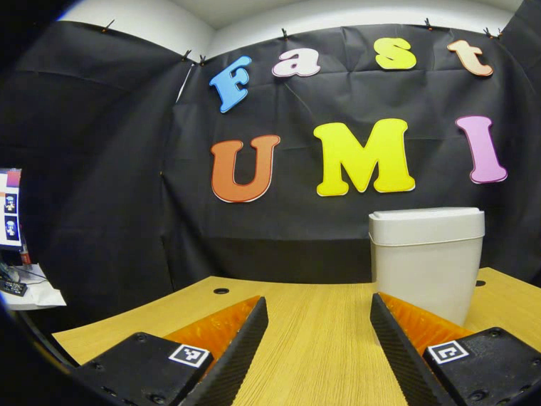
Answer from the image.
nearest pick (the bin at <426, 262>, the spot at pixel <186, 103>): The bin at <426, 262>
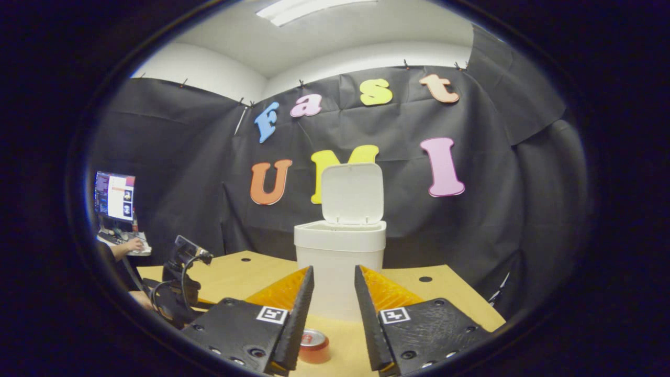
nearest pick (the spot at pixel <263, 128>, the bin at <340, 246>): The bin at <340, 246>
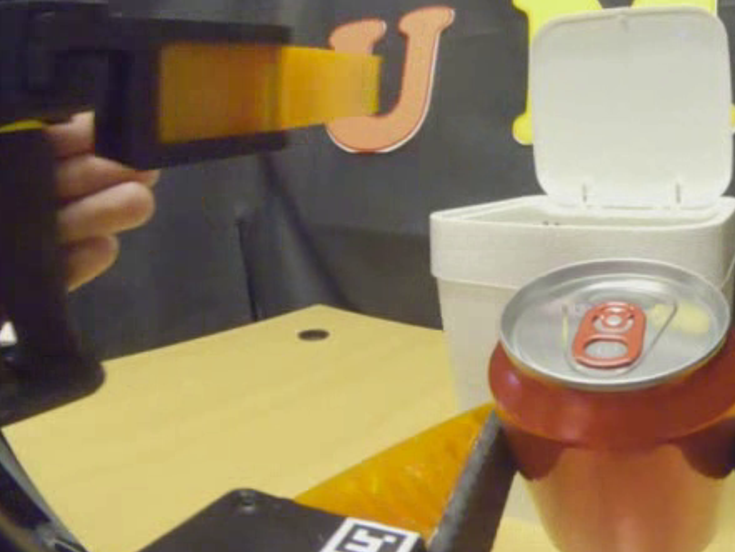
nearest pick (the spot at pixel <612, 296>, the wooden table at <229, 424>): The spot at pixel <612, 296>
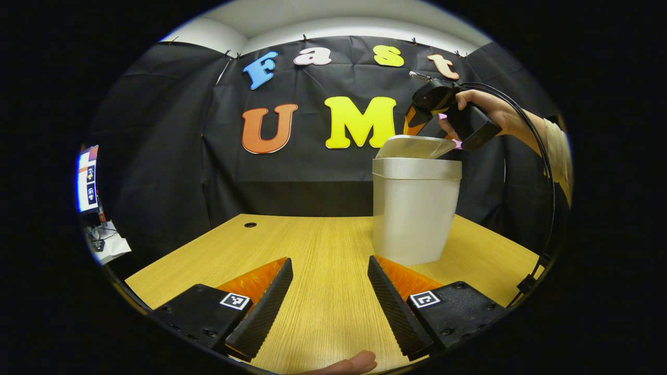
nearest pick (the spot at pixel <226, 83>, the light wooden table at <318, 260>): The light wooden table at <318, 260>
